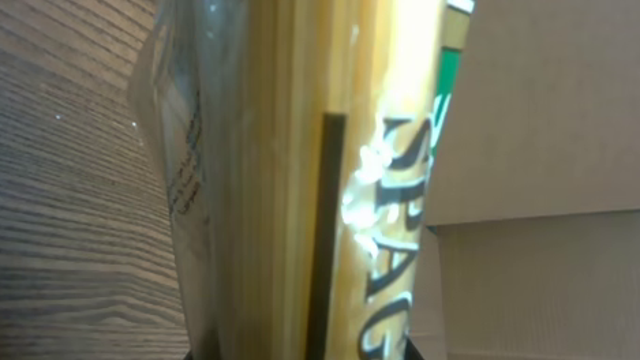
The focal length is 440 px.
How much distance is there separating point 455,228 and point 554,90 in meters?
0.406

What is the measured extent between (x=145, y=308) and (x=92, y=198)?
0.195ft

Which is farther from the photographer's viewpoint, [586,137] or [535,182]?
[535,182]

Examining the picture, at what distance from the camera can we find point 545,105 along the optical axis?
38.7 centimetres

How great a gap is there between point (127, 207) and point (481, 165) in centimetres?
40.6

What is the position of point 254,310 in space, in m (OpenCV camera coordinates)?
(-0.009, 0.018, 0.062)

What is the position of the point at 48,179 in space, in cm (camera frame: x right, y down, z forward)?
(-11.3, 0.0, 17.9)

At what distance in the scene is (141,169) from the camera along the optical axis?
0.222 metres

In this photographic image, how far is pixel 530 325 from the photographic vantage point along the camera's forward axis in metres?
0.685

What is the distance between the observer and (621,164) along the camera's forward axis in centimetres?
49.0

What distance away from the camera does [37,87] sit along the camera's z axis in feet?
0.589

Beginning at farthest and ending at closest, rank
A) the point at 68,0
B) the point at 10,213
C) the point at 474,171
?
the point at 474,171 → the point at 68,0 → the point at 10,213

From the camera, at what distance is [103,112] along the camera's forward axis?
20.7 centimetres

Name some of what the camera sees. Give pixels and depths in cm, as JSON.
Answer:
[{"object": "packet", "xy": [320, 161], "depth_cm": 5.7}]

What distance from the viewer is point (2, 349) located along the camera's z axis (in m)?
0.156

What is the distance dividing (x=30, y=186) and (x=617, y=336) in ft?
2.433

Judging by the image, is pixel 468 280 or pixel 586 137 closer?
pixel 586 137

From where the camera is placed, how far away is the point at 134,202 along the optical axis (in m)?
0.216
